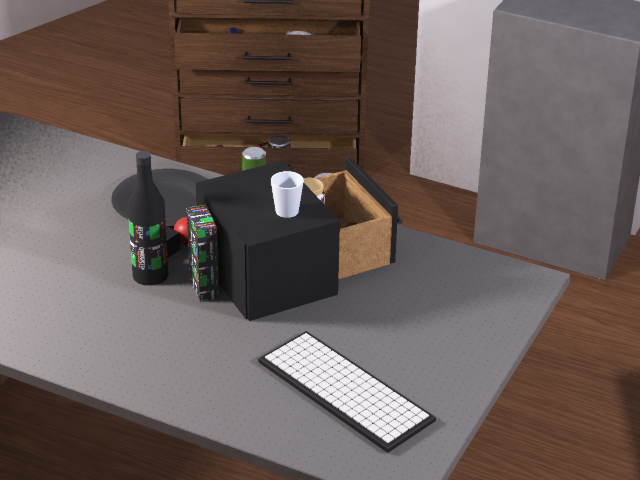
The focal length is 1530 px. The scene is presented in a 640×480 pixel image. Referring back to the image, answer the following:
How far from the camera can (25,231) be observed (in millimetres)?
3404

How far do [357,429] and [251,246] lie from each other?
0.436 meters

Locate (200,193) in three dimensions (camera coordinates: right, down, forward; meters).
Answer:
(-0.250, -0.097, 3.208)

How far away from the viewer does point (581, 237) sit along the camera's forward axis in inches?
182.86

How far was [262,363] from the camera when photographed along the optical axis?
3.026m

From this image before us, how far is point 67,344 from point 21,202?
1.784 ft

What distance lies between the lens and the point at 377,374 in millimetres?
3013

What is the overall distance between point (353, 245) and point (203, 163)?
192.2 centimetres

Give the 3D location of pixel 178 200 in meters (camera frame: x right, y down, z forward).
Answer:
(-0.324, -0.090, 3.508)

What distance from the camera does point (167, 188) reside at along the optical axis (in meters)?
3.549

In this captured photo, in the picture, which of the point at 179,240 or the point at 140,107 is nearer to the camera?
the point at 179,240

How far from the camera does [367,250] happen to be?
3.239 metres

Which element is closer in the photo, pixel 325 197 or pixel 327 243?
pixel 327 243

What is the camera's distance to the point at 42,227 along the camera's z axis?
11.212 feet

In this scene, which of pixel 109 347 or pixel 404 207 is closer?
pixel 109 347

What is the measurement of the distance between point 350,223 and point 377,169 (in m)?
1.873

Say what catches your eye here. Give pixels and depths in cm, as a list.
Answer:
- box [203, 252]: 313.2 cm
- bottle [147, 227]: 316.0 cm

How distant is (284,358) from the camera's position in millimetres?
3023
